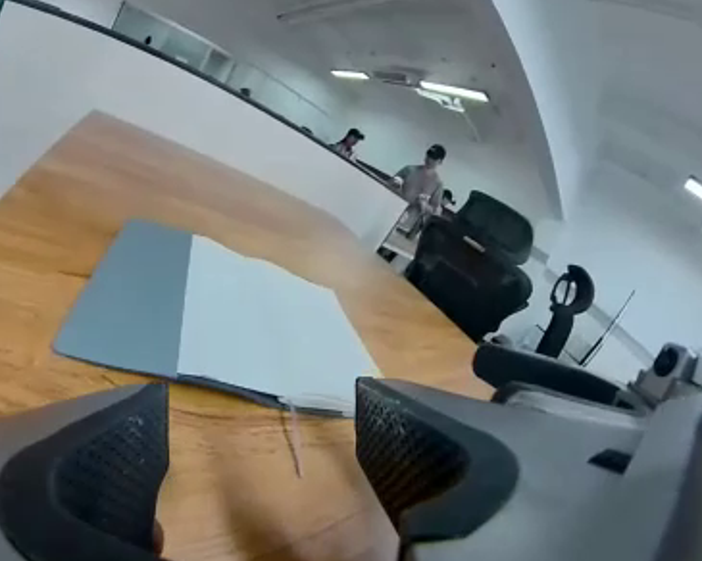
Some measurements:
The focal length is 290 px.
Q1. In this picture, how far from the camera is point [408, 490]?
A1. 7.5cm

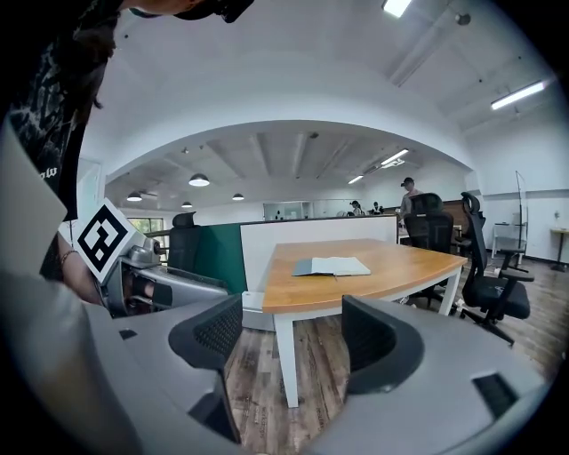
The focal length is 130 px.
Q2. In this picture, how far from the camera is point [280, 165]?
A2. 597.9cm

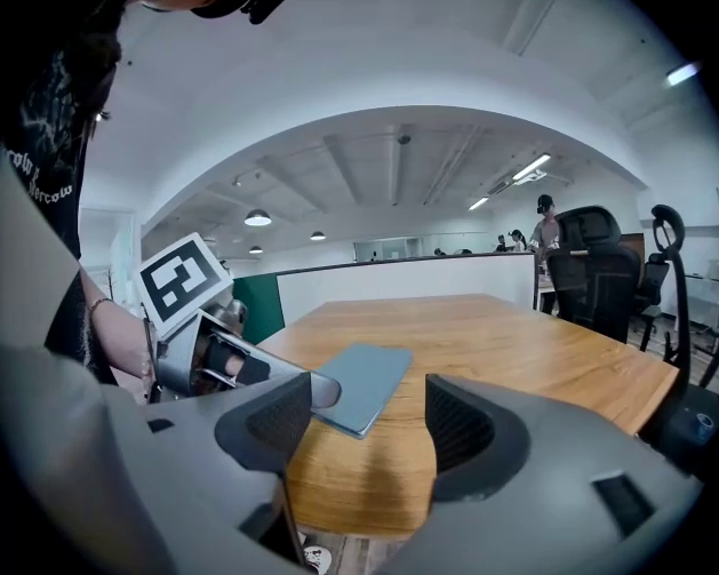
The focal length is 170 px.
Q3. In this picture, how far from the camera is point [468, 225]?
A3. 557.7cm

